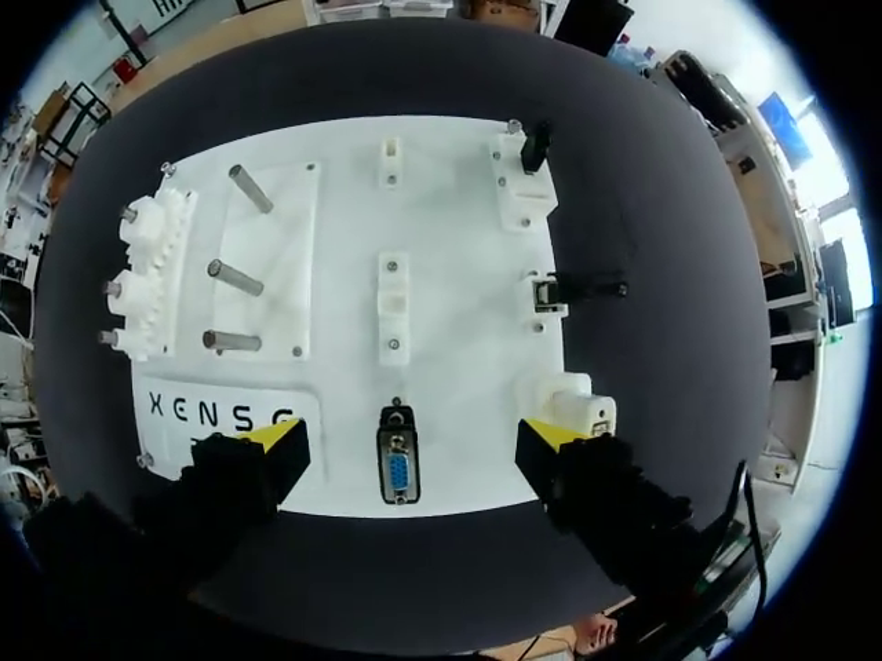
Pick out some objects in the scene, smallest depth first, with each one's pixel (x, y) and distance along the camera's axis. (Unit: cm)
1. metal peg: [211, 339]; 9.4 cm
2. white plastic connector: [589, 415]; 9.4 cm
3. metal peg: [217, 269]; 9.7 cm
4. metal peg: [237, 174]; 10.4 cm
5. white plastic holder: [564, 400]; 11.4 cm
6. white plastic holder: [527, 200]; 14.3 cm
7. white plastic holder: [393, 267]; 14.9 cm
8. white assembly board: [334, 271]; 15.0 cm
9. white plastic holder: [390, 168]; 15.2 cm
10. white plastic holder: [536, 321]; 15.3 cm

